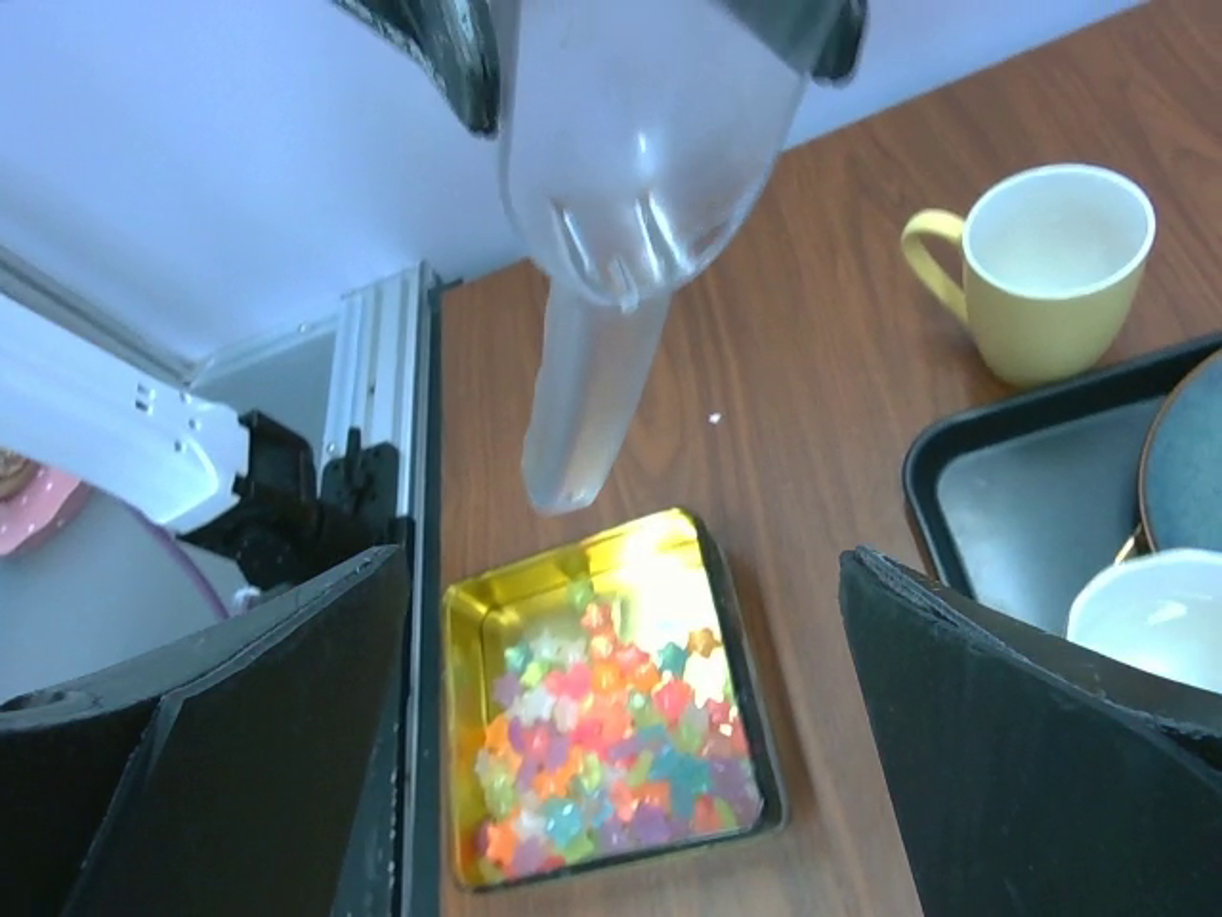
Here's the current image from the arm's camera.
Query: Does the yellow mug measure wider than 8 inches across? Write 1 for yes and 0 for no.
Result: 0
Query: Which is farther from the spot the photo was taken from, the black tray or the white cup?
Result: The black tray.
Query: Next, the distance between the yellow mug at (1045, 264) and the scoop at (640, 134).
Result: 13.7 inches.
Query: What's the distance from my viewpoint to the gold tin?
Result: 16.7 inches.
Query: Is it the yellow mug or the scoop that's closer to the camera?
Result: The scoop.
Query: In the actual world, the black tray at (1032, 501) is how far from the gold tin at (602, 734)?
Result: 10.5 inches.
